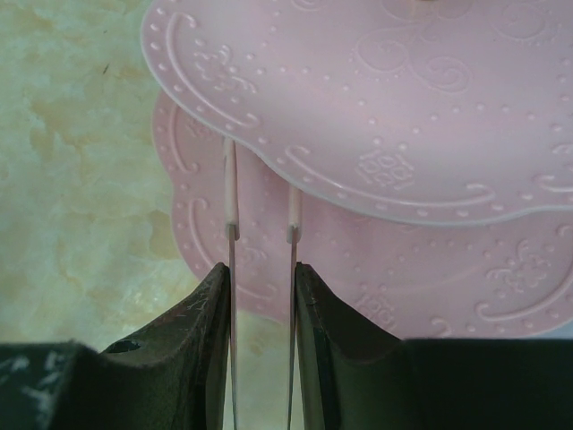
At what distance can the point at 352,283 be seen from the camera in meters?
0.205

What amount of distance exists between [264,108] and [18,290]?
0.191 metres

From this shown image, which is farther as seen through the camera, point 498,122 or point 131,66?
point 131,66

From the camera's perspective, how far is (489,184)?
0.102 m

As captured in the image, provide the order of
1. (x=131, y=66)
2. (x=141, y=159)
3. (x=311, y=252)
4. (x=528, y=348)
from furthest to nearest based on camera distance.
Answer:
(x=131, y=66), (x=141, y=159), (x=311, y=252), (x=528, y=348)

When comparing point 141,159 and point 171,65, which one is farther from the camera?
point 141,159

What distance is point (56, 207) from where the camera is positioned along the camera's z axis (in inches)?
9.10

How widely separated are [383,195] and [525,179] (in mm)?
39

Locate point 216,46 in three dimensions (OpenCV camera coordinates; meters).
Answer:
(-0.023, -0.056, 0.127)

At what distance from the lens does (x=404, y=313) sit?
0.640 feet

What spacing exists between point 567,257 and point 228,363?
0.588ft

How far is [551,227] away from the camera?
20.4 cm

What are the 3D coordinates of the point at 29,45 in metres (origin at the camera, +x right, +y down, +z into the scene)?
(-0.185, -0.122, 0.272)

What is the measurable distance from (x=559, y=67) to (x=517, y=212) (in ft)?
0.204

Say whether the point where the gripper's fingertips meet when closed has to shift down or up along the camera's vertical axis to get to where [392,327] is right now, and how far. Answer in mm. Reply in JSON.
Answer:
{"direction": "down", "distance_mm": 34}

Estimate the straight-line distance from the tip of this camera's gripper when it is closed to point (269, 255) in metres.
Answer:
0.062

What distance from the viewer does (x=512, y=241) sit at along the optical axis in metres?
0.206

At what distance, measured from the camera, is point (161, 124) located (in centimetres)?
22.4

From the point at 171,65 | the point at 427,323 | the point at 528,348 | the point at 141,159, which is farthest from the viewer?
the point at 141,159

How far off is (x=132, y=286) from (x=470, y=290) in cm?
18.1

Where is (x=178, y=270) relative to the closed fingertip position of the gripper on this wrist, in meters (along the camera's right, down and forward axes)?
(-0.053, 0.010, 0.067)

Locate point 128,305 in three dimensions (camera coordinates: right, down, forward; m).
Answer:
(-0.087, 0.050, 0.211)

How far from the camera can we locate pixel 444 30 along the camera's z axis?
131 mm

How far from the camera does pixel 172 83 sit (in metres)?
0.110

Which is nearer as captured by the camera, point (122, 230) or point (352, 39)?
point (352, 39)

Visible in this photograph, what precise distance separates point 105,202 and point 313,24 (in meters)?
0.165

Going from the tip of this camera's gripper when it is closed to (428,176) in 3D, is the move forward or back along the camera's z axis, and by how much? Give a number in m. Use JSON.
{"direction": "back", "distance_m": 0.044}
